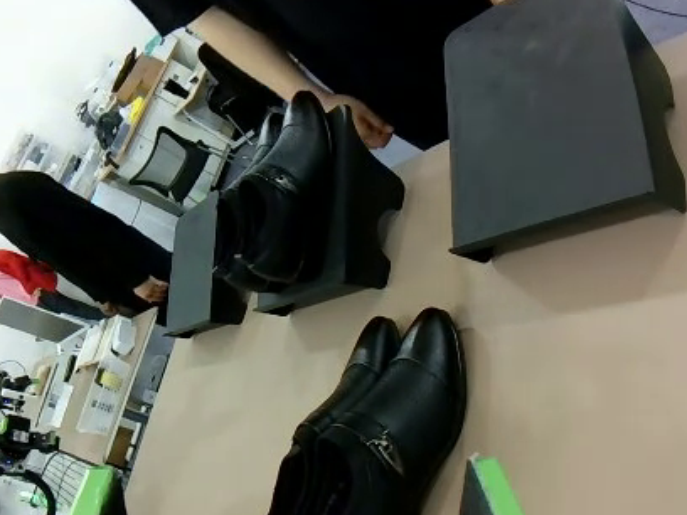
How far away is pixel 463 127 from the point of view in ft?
1.92

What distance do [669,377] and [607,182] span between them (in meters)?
0.15

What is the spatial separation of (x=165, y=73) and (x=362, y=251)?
431.2 cm

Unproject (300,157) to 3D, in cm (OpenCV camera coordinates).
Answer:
(-5.2, -12.5, 75.4)

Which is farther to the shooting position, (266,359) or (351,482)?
(266,359)

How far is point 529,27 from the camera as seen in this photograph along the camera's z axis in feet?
1.73

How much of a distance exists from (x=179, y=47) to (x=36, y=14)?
1365 mm

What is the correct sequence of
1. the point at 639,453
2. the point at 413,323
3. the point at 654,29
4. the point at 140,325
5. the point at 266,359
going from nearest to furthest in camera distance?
the point at 639,453 → the point at 413,323 → the point at 266,359 → the point at 654,29 → the point at 140,325

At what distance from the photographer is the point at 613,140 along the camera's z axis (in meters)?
0.44

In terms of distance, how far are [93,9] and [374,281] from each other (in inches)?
195.81

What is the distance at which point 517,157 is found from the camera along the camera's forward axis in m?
0.52

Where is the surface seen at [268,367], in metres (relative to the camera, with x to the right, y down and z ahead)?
(-0.110, 0.163, 0.894)

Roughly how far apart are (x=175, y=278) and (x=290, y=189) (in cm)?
51.3

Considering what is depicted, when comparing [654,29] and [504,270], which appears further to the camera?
[654,29]

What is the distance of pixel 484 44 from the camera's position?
1.881 feet

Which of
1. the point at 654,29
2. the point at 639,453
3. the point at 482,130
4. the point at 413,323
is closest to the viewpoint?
the point at 639,453

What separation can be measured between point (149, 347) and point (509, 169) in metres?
1.95

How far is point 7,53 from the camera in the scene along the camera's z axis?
494.7 centimetres

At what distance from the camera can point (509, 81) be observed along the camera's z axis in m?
0.54

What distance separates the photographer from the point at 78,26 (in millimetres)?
4788

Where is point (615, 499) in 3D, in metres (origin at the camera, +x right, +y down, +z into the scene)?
(0.198, 0.165, 0.384)

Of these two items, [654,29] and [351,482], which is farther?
[654,29]

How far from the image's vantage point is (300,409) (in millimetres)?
767
